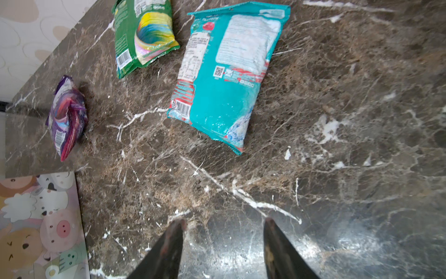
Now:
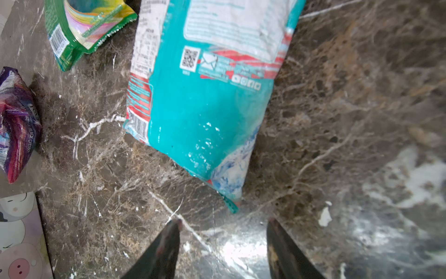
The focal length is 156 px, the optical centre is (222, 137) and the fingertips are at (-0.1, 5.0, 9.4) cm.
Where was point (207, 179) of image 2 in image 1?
[224, 135]
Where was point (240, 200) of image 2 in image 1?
[242, 150]
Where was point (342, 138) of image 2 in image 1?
[294, 113]
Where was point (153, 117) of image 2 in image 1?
[194, 103]
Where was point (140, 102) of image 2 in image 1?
[186, 94]
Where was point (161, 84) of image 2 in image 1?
[201, 84]
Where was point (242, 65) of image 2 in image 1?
[245, 75]
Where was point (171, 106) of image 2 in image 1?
[206, 96]
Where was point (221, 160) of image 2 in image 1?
[233, 123]
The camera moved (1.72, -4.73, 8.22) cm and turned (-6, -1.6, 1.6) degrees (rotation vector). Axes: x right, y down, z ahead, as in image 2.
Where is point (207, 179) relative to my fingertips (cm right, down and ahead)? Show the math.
Same point in image 1: (224, 135)
Lens distortion: small
With the camera's turn undone = (224, 135) rotated by (6, 1.6, -1.6) degrees = (228, 118)
Disparity in y = 118 - 179 = -61 px
Pixels from centre = 118 - 137 = -19 px
Depth = (focal length * move down - pixels from centre * move ahead) / disparity = (156 * (-4.73) - (-19) * 8.22) / (-61) = (-737.88 - (-156.18)) / (-61) = -581.7 / (-61) = 9.5 cm
Right of the camera ≈ -0.9 cm
Down from the camera ≈ 2.4 cm
Offset = (right, down, depth) - fingertips = (-0.9, 2.4, 9.5) - (-0.1, 5.0, 9.4) = (-0.8, -2.6, 0.1) cm
Is that point where the fingertips would close? no
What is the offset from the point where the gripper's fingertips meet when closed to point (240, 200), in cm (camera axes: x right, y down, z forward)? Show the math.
Same point in image 1: (242, 150)
Lens distortion: small
With the camera's turn undone = (242, 150) rotated by (6, 1.6, -1.6) degrees = (247, 133)
Disparity in y = 133 - 200 = -67 px
Pixels from centre = 133 - 137 = -4 px
Depth = (focal length * move down - pixels from centre * move ahead) / disparity = (156 * (-4.73) - (-4) * 8.22) / (-67) = (-737.88 - (-32.88)) / (-67) = -705 / (-67) = 10.5 cm
Right of the camera ≈ 1.2 cm
Down from the camera ≈ 4.0 cm
Offset = (right, down, depth) - fingertips = (1.2, 4.0, 10.5) - (-0.1, 5.0, 9.4) = (1.3, -1.0, 1.1) cm
Is that point where the fingertips would close? maybe
